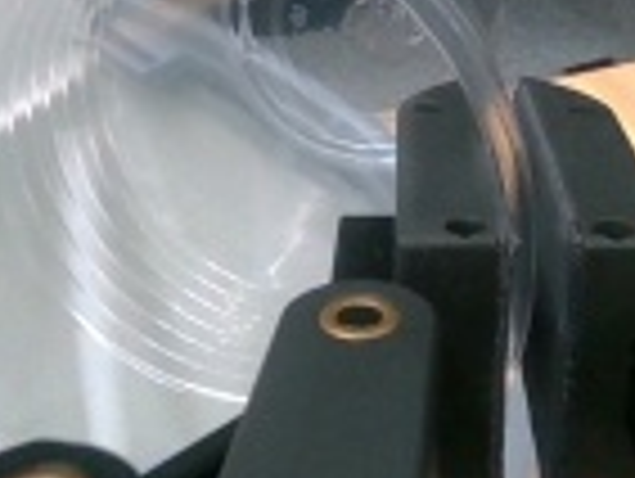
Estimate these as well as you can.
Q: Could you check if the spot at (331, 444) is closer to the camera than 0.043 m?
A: no
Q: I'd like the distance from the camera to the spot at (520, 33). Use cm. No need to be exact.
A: 156 cm
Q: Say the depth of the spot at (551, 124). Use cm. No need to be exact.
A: 10 cm
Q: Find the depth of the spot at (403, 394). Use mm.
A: 66 mm
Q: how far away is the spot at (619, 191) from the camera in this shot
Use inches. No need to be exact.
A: 3 in
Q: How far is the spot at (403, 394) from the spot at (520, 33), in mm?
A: 1566 mm
